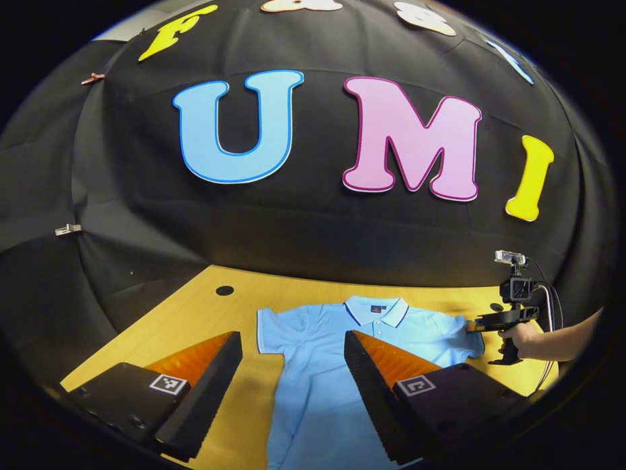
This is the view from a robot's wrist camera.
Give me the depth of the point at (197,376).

7.3 centimetres

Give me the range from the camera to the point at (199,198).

50.1 centimetres

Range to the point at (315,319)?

46.9 centimetres

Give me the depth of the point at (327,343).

38.1 centimetres

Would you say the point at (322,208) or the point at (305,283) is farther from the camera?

the point at (305,283)

